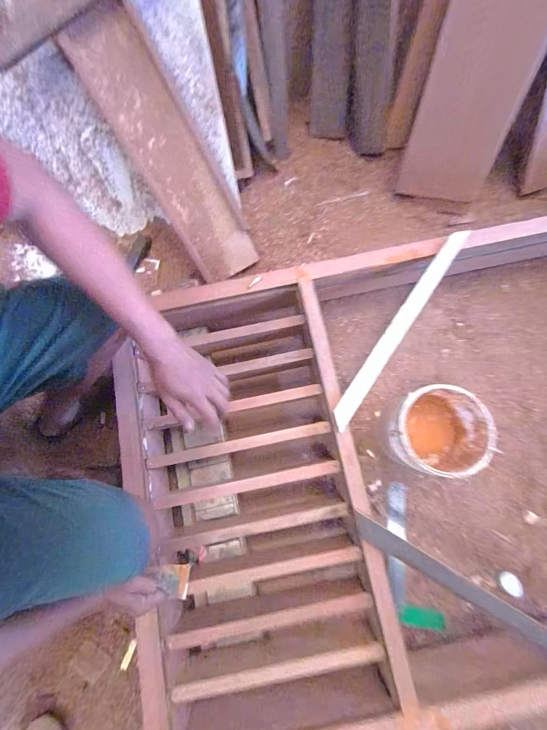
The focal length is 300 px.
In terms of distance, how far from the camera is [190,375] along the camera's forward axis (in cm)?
45.2

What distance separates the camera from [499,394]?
0.84 metres

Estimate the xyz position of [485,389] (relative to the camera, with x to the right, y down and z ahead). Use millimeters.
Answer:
(587, 67, 842)

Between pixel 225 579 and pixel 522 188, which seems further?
pixel 522 188

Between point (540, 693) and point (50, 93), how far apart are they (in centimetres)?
166.1

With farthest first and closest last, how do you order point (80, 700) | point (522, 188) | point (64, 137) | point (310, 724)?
1. point (522, 188)
2. point (64, 137)
3. point (80, 700)
4. point (310, 724)

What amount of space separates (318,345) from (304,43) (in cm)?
100.0

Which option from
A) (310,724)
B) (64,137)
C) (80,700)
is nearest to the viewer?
(310,724)

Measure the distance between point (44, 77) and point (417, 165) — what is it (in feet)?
3.58

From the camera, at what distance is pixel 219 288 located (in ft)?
2.35

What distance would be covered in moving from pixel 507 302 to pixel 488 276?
9.5 cm

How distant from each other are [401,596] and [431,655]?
108 mm

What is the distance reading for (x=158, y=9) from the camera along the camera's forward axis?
0.73 m

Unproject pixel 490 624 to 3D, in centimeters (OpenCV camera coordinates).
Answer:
(49.1, 58.6, 69.1)

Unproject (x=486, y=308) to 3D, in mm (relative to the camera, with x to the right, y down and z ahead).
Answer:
(628, -167, 898)

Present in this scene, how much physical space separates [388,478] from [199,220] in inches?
33.66

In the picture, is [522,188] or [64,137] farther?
[522,188]

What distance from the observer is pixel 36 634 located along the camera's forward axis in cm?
74.6

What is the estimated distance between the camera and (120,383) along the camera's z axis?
625 millimetres

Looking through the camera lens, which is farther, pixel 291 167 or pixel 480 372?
pixel 291 167

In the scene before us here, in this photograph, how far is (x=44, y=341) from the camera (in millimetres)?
470

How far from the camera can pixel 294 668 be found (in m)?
0.57

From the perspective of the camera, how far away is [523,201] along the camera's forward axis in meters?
1.00
